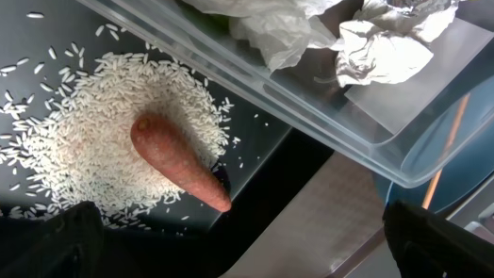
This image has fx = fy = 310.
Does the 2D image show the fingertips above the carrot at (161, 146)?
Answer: no
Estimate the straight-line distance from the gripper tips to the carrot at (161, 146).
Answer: 3.9 in
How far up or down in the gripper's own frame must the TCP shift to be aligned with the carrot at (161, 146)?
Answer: 1.1 in down
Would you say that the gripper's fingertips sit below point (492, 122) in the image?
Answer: yes
